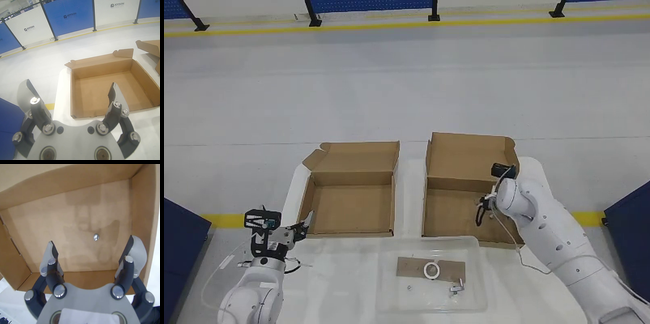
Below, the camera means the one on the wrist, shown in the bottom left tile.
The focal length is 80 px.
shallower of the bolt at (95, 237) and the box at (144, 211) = The box
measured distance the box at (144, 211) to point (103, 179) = 79 millimeters
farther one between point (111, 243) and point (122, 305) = Point (111, 243)
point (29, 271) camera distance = 262 millimeters
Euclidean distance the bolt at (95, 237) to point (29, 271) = 237 millimeters
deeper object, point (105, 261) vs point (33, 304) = Point (105, 261)
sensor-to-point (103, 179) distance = 111 millimeters
